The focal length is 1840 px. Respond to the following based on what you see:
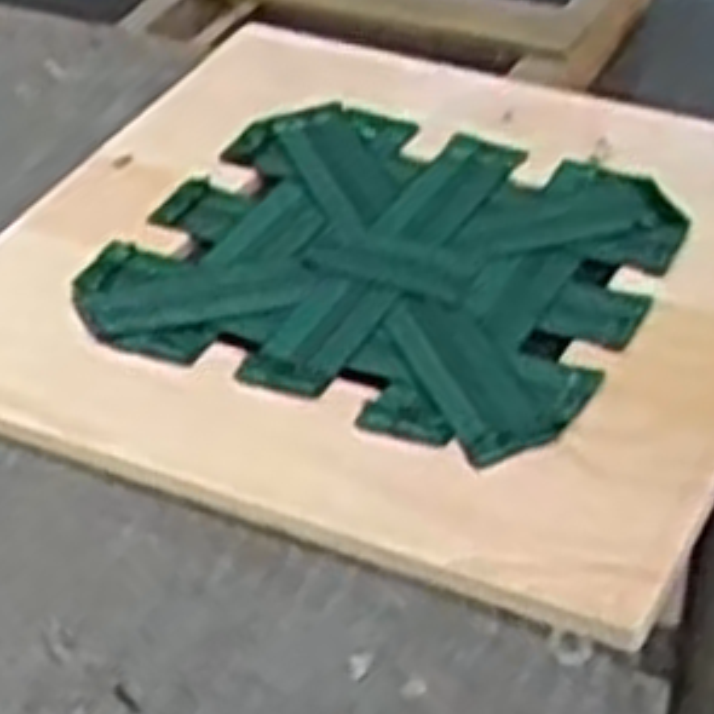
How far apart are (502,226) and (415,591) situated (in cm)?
27.0

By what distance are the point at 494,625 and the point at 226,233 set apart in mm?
322

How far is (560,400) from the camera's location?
0.913 m

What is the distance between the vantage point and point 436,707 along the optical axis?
0.784 meters

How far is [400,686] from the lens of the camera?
2.603ft

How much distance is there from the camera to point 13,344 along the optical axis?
0.964 metres

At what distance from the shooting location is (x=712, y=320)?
94.9cm

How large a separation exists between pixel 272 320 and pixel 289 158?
0.518 feet

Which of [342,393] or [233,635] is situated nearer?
[233,635]

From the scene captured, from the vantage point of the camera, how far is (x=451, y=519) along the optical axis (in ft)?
2.818

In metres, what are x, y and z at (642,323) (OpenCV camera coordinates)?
(0.146, -0.017, 0.961)

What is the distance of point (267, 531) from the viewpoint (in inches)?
34.12

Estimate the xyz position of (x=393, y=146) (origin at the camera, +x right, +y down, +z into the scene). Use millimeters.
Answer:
(21, -124, 1103)

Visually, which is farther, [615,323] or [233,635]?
[615,323]

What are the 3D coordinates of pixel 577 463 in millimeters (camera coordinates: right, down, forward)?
(105, 51, 885)

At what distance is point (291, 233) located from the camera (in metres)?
1.040

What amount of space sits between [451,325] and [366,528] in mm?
147

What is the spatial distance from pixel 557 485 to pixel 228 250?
25.7 cm

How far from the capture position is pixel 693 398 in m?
0.919

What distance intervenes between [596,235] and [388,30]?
1107 millimetres
